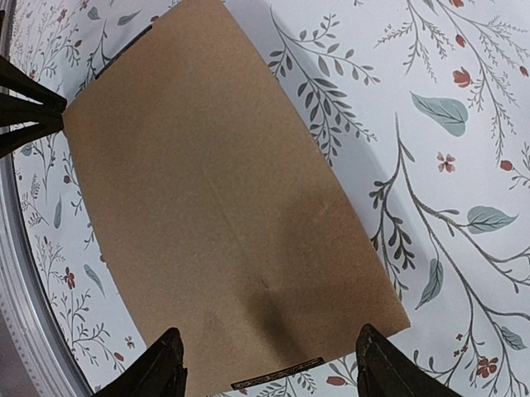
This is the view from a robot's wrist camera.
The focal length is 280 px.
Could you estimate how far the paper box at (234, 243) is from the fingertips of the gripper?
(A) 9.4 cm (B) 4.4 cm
B
